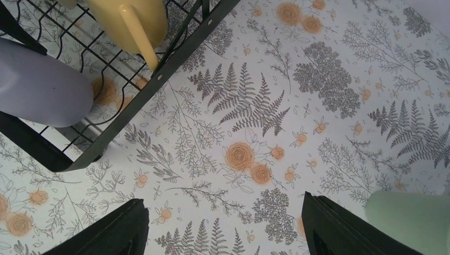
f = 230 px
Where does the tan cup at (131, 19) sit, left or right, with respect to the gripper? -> Left
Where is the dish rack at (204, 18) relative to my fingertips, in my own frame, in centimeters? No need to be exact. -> Left by 4cm, up by 8cm and forward by 24cm
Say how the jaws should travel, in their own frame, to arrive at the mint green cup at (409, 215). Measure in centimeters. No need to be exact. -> Right by 21cm, down by 13cm and forward by 13cm
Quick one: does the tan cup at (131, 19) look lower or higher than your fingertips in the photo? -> Higher
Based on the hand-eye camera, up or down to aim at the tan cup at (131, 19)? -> Up
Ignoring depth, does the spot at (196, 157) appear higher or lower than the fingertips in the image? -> Higher
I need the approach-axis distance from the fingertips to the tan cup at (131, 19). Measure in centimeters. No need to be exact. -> About 17cm
